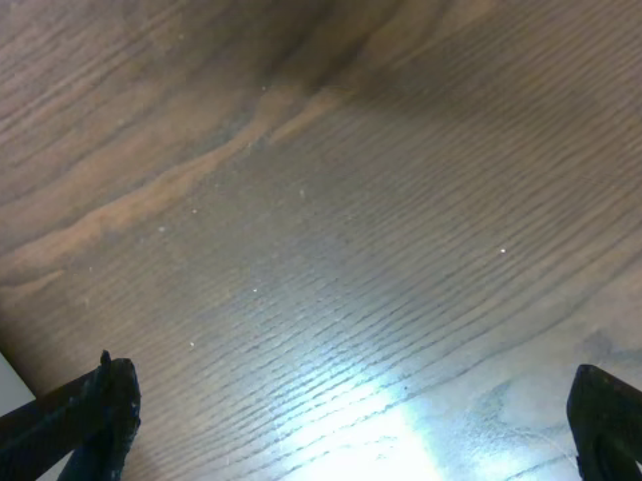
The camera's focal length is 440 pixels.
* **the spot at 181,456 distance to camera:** 26.2 centimetres
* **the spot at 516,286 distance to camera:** 23.2 centimetres
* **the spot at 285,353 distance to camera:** 24.9 centimetres
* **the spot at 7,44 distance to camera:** 24.4 centimetres
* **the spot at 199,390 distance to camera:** 25.7 centimetres
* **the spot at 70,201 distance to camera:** 25.1 centimetres
